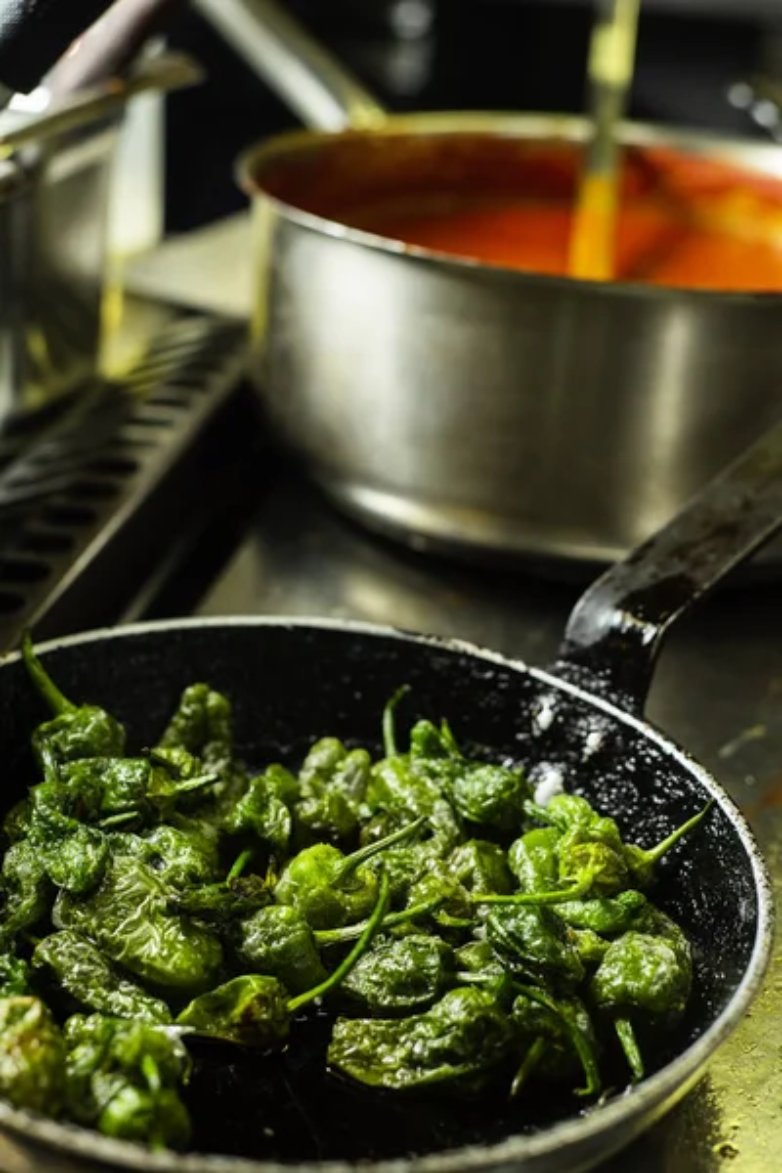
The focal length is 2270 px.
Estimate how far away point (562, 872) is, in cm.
76.8
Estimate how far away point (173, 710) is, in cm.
88.0
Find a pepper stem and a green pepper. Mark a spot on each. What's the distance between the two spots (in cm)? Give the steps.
Pepper stem: pixel (352, 953), depth ≈ 71.2 cm
Green pepper: pixel (268, 998), depth ≈ 70.9 cm
Difference across the image ≈ 2.9 cm
Depth difference = 71.2 - 70.9 = 0.3 cm
Straight-line distance = sqrt(difference across the image^2 + depth difference^2) = sqrt(2.9^2 + 0.3^2) = 2.9 cm
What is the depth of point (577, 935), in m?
0.748
